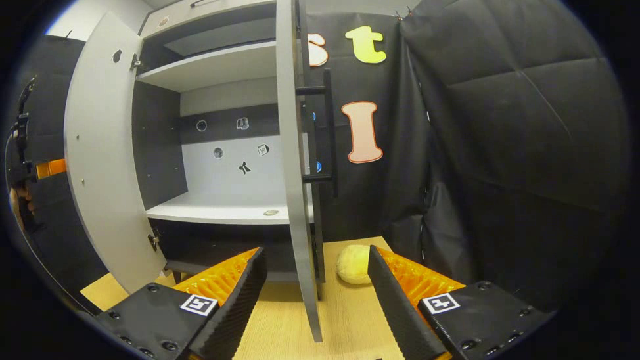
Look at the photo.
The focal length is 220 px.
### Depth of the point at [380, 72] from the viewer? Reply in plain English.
The point at [380, 72] sits about 98.0 centimeters away.

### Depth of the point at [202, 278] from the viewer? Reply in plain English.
The point at [202, 278] sits about 9.3 centimeters away.

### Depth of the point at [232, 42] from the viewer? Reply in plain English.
The point at [232, 42] sits about 55.9 centimeters away.

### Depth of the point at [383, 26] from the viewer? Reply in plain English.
The point at [383, 26] sits about 93.4 centimeters away.

